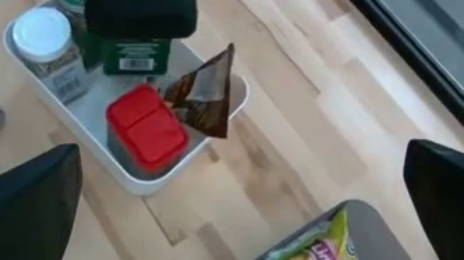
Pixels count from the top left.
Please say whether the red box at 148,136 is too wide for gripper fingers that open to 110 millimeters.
no
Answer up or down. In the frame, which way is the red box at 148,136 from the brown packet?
down
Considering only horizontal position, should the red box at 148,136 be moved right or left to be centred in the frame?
right
